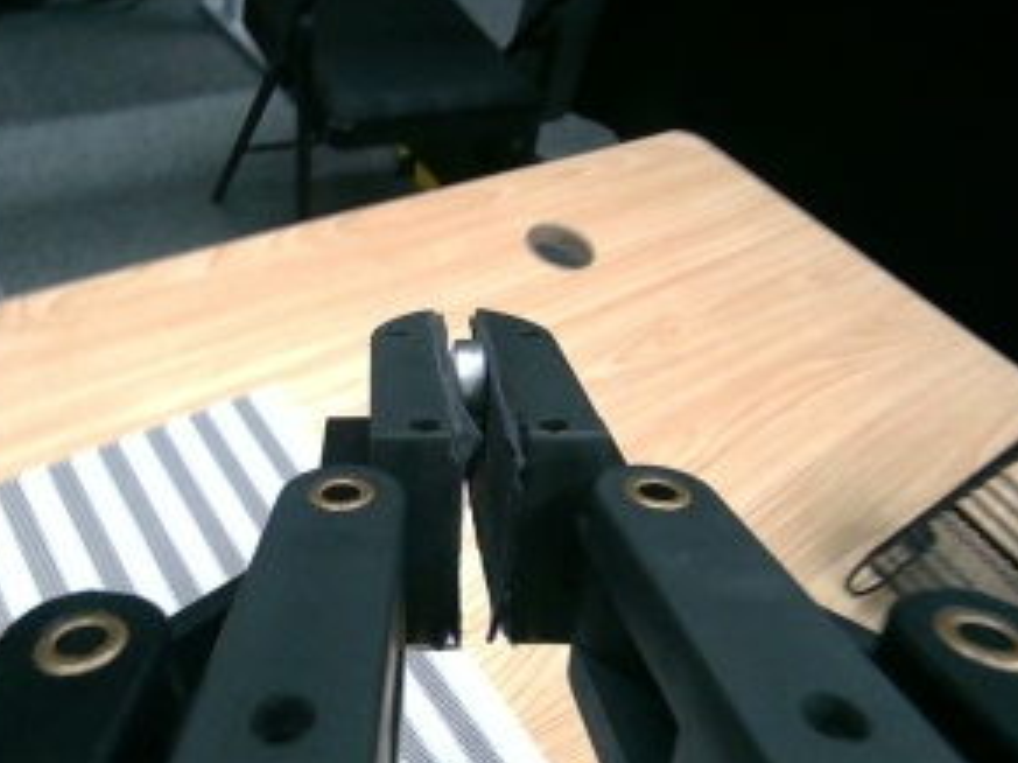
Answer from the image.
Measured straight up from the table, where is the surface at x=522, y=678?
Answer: 0 mm
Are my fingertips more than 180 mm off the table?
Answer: Yes
